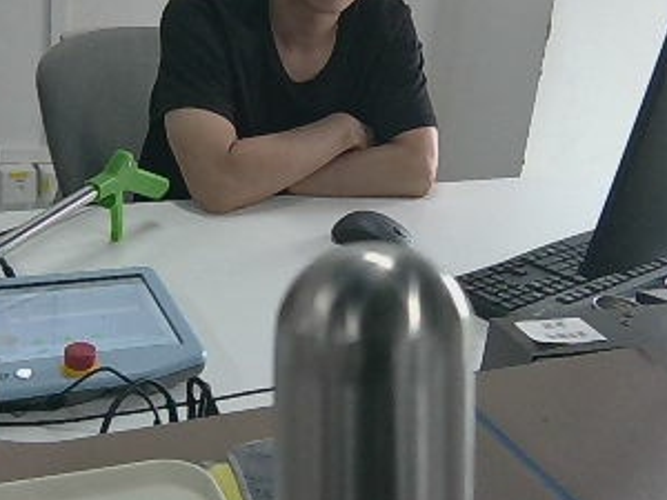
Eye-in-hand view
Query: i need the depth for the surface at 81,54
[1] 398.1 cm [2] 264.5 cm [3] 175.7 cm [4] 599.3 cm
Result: 3
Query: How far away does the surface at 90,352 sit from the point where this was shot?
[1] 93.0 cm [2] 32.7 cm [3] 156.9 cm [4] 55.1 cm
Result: 1
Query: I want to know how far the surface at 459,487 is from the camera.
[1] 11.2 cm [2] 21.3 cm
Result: 1
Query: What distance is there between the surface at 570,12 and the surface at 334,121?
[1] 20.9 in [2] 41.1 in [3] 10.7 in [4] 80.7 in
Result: 2
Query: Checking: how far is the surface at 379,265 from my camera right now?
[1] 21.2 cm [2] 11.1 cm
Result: 2
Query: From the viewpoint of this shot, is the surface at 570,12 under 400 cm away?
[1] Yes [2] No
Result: 1
